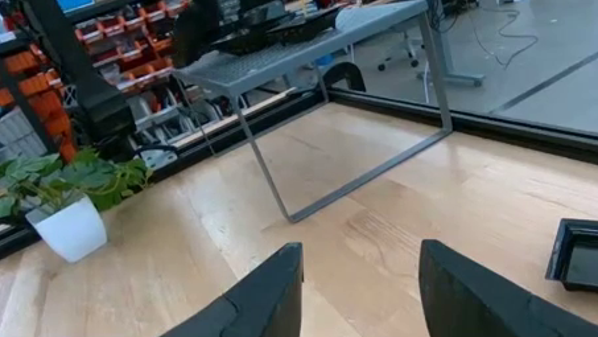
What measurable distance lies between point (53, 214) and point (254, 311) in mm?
534

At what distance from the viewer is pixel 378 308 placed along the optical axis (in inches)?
11.65

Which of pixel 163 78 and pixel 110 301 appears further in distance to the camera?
pixel 163 78

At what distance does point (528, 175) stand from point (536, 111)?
2068 millimetres

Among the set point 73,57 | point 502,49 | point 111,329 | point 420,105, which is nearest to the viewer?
point 111,329

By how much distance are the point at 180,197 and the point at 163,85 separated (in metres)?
1.658

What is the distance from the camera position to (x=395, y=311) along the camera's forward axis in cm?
28.8

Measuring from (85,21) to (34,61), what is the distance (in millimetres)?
499

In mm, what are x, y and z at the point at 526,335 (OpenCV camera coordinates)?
(32, 24, 59)

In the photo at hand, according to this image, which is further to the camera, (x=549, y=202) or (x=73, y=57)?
(x=73, y=57)

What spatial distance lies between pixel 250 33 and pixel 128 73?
1.773 meters

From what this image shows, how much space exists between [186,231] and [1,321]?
0.212 metres

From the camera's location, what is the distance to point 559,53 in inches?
106.64

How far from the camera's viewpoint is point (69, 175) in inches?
20.18

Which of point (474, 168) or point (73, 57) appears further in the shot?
point (73, 57)

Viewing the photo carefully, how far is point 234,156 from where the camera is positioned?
68.3 centimetres

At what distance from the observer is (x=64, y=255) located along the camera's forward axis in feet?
1.708

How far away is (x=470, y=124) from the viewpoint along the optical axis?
476 mm

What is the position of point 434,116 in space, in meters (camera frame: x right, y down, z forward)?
(0.167, -0.063, 0.522)

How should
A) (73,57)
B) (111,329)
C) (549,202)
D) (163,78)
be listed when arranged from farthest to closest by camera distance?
1. (163,78)
2. (73,57)
3. (111,329)
4. (549,202)

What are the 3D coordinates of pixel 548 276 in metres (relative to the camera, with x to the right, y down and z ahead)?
(0.154, 0.067, 0.253)

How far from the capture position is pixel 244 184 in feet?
1.876

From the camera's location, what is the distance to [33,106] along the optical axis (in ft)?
7.472
